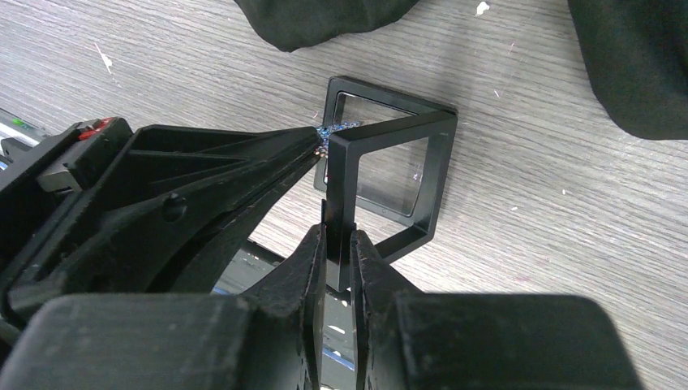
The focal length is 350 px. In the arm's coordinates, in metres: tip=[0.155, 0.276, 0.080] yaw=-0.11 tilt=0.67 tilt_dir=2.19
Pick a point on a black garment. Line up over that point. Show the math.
Black garment: pixel (631, 32)
Going straight down, the gripper lands at: (395, 184)
Offset right in the picture ~ 0.087 m
Offset up in the picture ~ 0.079 m
Picture right, in the arm's axes = (cos(yaw), sin(yaw)) = (cos(-0.11), sin(-0.11)) = (0.994, -0.110)
Picture up, in the arm's axes = (-sin(yaw), cos(yaw)) = (0.110, 0.994)
Move = offset right * picture right + offset up * picture up = 0.087 * (0.994, -0.110) + 0.079 * (0.110, 0.994) = (0.095, 0.069) m
Goal = tip + move = (0.155, 0.276) + (0.095, 0.069) = (0.250, 0.345) m
Distance to move = sqrt(0.095**2 + 0.069**2) = 0.117 m
Lined up before the move (within 0.02 m)? 0.117 >= 0.02, so no
